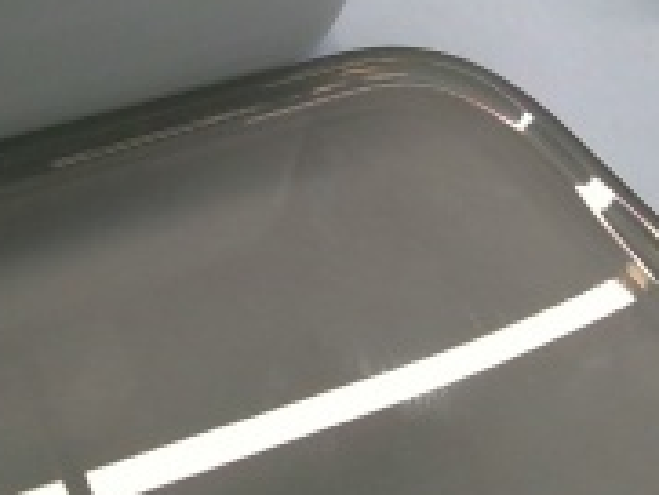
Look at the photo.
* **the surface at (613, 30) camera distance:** 228 millimeters
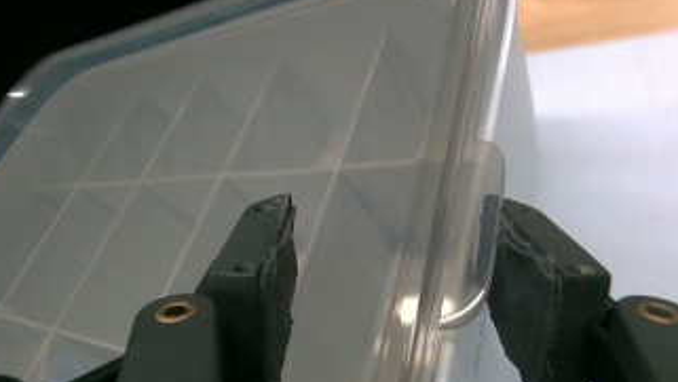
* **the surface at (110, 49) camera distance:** 283 millimeters
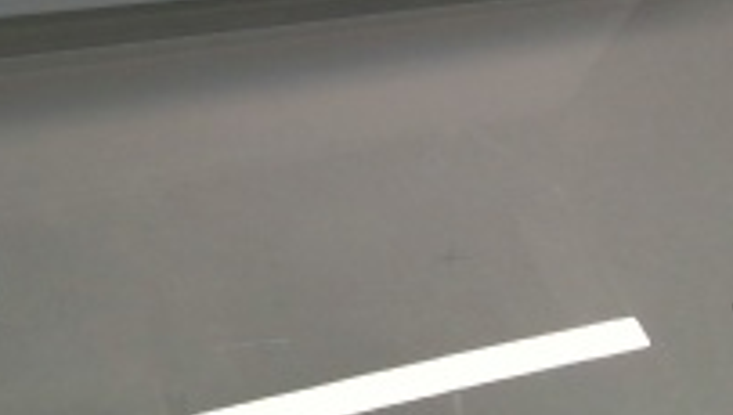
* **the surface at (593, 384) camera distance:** 153 millimeters
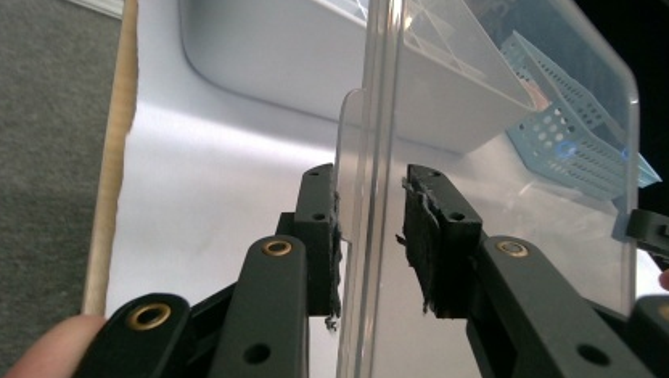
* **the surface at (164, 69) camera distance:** 197 millimeters
